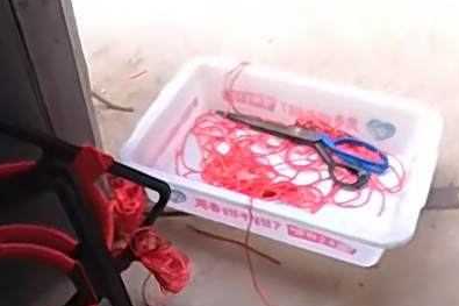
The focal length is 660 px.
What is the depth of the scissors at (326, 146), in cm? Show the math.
Opposite edges: (218, 111), (365, 185)
True size across the view ≈ 26.1 cm
Apparent size = sqrt((365 - 218)^2 + (185 - 111)^2) = 165 px
Depth = focal length * true size / apparent size = 660 * 26.1 / 165 = 104.4 cm
